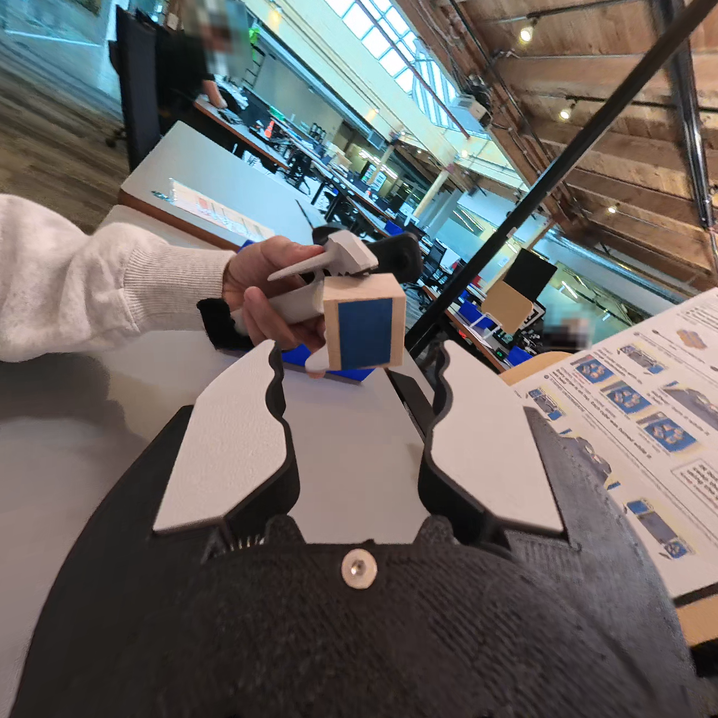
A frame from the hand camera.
Operator: Quick one: depth of the spot at (442,19)? Round it. Say it as you would aloud.
Robot: Four hundred three centimetres.
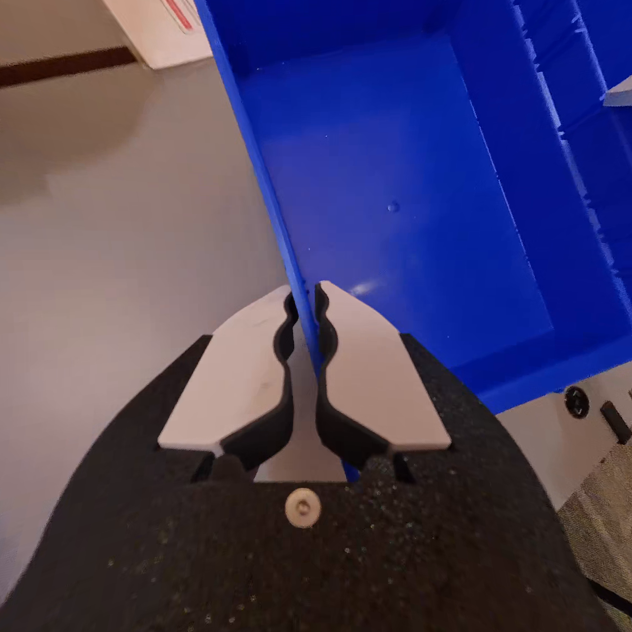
Operator: Quick one: depth of the spot at (208,463)? Round it. Say it as you would aloud.
Robot: Six centimetres.
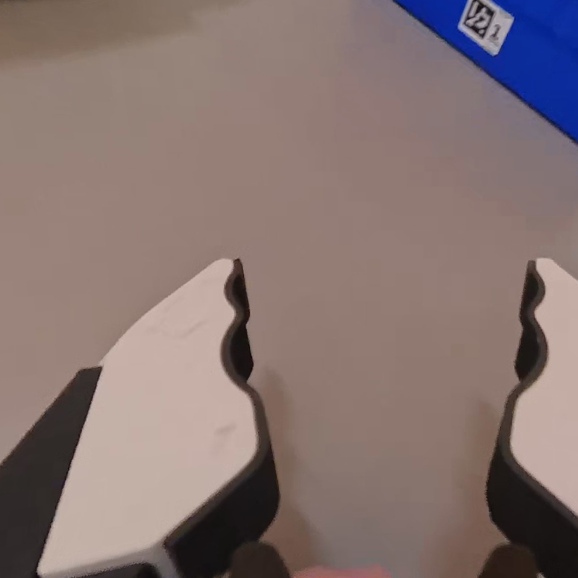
Operator: Quick one: depth of the spot at (398,106)? Round it. Say it as you would aloud.
Robot: Thirty-two centimetres.
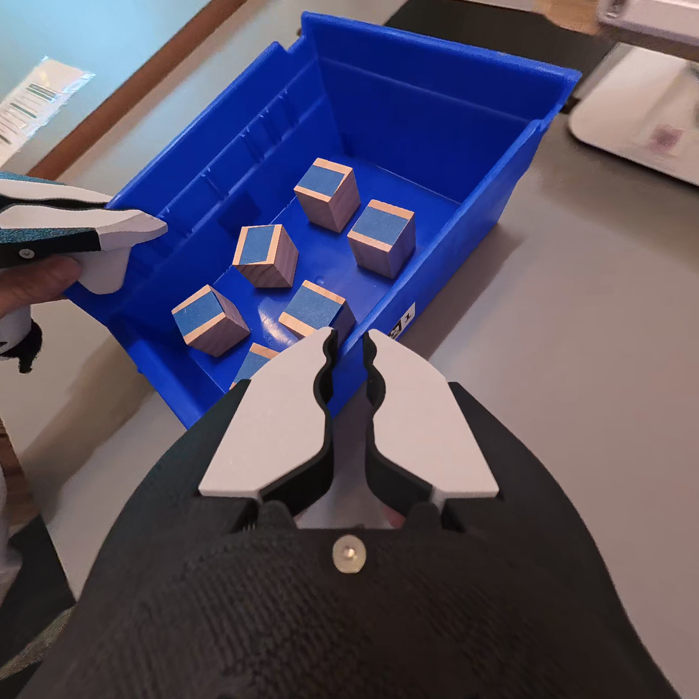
Operator: Quick one: depth of the spot at (578,528)? Round it. Say it as you would aloud.
Robot: Six centimetres.
